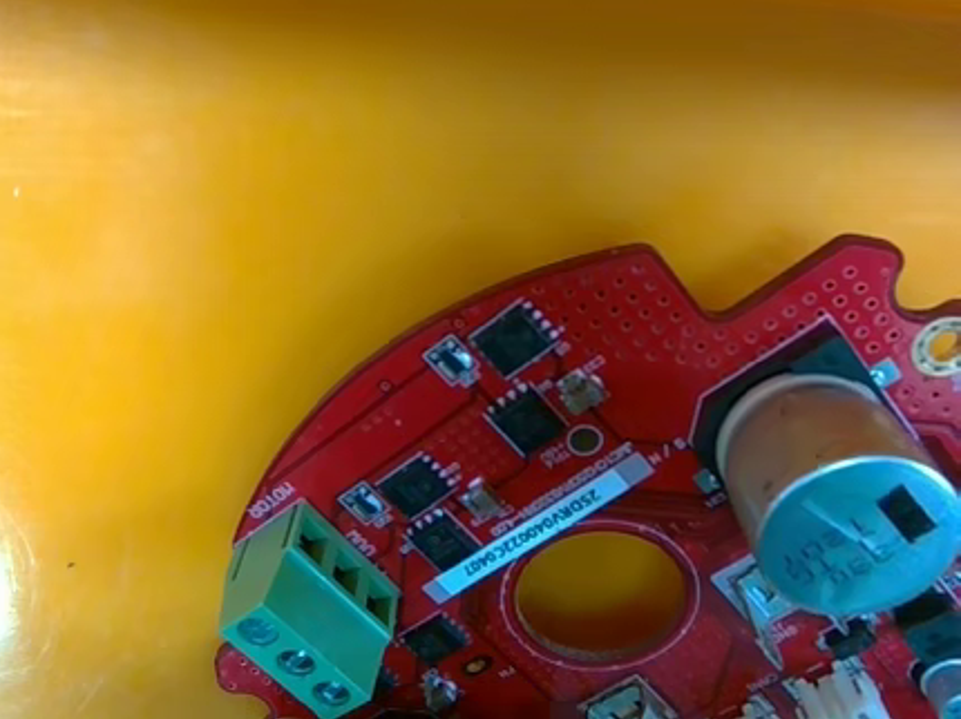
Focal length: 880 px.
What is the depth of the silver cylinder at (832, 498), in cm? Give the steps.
True size ≈ 2.2 cm
Edges: (748, 391), (910, 596)
Size in the image = sqrt((910 - 748)^2 + (596 - 391)^2) = 261 px
Distance from the camera = focal length * true size / size in the image = 880 * 2.2 / 261 = 7.4 cm
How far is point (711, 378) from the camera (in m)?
0.084
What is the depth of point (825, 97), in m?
0.086
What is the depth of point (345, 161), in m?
0.083
